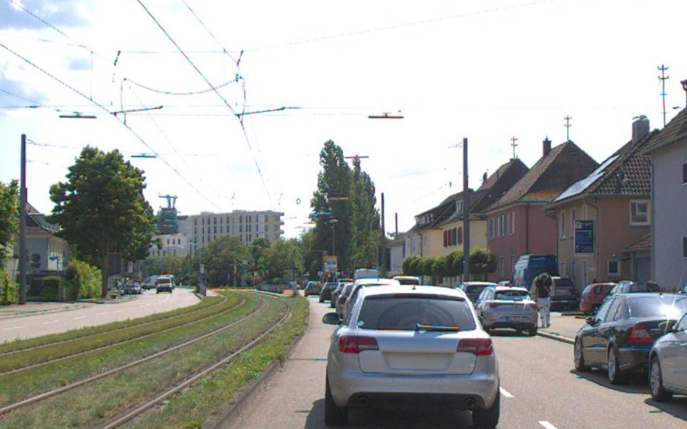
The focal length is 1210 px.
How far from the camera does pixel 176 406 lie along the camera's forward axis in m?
13.0

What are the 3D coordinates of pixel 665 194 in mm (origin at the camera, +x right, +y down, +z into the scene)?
(13265, -787, 49513)

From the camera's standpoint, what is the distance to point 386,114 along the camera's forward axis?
2250 inches

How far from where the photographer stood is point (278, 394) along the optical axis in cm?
1609

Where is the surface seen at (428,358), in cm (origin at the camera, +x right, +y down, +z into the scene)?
(84, 134, 1179)

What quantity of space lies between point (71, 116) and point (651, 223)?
86.6 ft

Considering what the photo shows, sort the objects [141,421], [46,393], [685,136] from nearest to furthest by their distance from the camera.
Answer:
[141,421], [46,393], [685,136]

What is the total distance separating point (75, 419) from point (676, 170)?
39515 millimetres

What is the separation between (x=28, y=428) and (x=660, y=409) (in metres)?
7.77

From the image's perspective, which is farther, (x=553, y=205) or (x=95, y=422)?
(x=553, y=205)

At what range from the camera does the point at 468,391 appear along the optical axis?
1160 cm

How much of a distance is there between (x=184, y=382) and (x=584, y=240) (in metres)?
48.2

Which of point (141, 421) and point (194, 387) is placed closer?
point (141, 421)

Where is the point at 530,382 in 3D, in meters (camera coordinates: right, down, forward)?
(2.90, 2.49, 18.66)

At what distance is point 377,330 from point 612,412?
13.9ft

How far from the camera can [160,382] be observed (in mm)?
16672

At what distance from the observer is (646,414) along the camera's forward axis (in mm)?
14496

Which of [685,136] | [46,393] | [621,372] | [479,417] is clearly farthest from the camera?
[685,136]

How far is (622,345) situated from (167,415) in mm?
9134

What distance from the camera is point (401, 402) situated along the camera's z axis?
11.5m

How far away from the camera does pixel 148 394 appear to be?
1506cm

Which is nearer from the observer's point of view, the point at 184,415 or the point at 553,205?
the point at 184,415

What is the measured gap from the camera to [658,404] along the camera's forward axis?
15432mm
